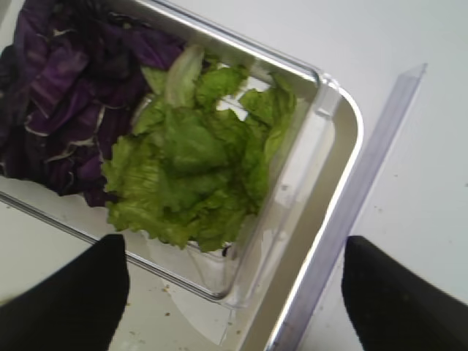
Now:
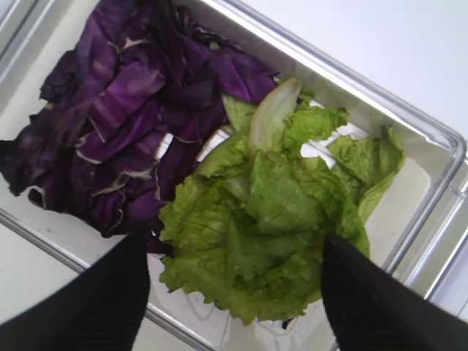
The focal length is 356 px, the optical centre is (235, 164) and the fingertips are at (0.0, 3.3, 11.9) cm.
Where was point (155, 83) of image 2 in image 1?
[80, 62]
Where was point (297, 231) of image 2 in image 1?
[212, 168]
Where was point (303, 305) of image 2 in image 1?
[227, 228]
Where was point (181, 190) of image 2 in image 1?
[116, 149]
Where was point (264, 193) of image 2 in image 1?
[176, 139]
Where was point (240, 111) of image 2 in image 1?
[158, 78]
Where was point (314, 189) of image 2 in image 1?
[227, 135]
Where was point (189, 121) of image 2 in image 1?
[115, 91]
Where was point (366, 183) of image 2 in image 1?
[271, 125]
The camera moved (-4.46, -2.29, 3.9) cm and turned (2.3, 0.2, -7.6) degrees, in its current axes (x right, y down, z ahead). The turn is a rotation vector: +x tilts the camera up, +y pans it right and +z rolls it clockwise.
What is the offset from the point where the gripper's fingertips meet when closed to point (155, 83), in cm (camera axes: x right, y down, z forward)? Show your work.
Same point in image 1: (80, 62)
Lens distortion: small
Corrected for the turn = (80, 62) rotated by (-2.3, -0.2, 7.6) degrees = (94, 58)
Disparity in x = 94 - 155 = -61 px
Pixels from centre = 94 - 235 = -141 px
Depth = (focal length · move right - pixels from centre · move ahead) / disparity = (356 · (-4.46) - (-141) · 3.9) / (-61) = (-1587.76 - (-549.9)) / (-61) = -1037.86 / (-61) = 17.0 cm
Right of the camera = (x - centre x) · depth / focal length = (155 - 235) · 17.0 / 356 = -3.8 cm
Down from the camera = (y - centre y) · depth / focal length = (83 - 164) · 17.0 / 356 = -3.9 cm
Offset = (right, down, depth) - fingertips = (-3.8, -3.9, 17.0) - (0.0, 3.3, 11.9) = (-3.8, -7.2, 5.1) cm
Between the fingers? no
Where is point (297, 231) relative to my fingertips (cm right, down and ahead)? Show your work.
Same point in image 1: (212, 168)
Lens distortion: small
Corrected for the turn = (212, 168) rotated by (-2.3, -0.2, 7.6) degrees = (209, 179)
Disparity in x = 209 - 297 = -88 px
Pixels from centre = 209 - 235 = -26 px
Depth = (focal length · move right - pixels from centre · move ahead) / disparity = (356 · (-4.46) - (-26) · 3.9) / (-88) = (-1587.76 - (-101.4)) / (-88) = -1486.36 / (-88) = 16.9 cm
Right of the camera = (x - centre x) · depth / focal length = (297 - 235) · 16.9 / 356 = 2.9 cm
Down from the camera = (y - centre y) · depth / focal length = (231 - 164) · 16.9 / 356 = 3.2 cm
Offset = (right, down, depth) - fingertips = (2.9, 3.2, 16.9) - (0.0, 3.3, 11.9) = (2.9, -0.1, 5.0) cm
Between the fingers? no
